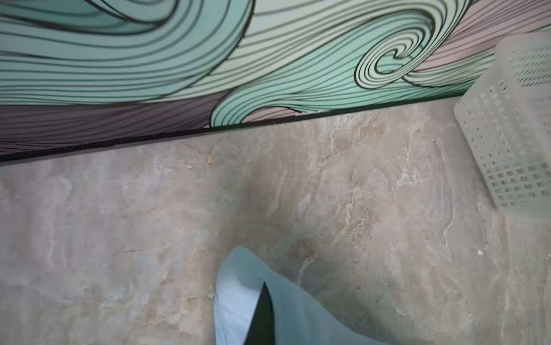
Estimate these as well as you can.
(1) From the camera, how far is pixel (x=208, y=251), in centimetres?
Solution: Pixel (x=208, y=251) appears at a camera distance of 26 centimetres.
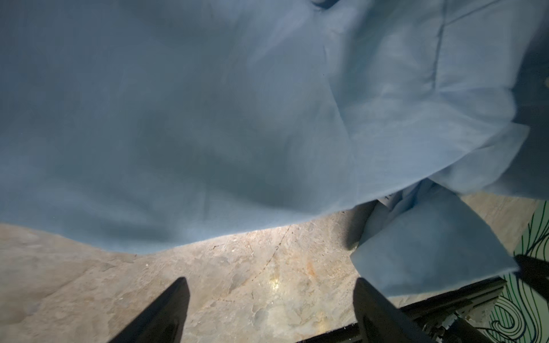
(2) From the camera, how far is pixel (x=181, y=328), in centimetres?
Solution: Pixel (x=181, y=328) appears at a camera distance of 9 centimetres.
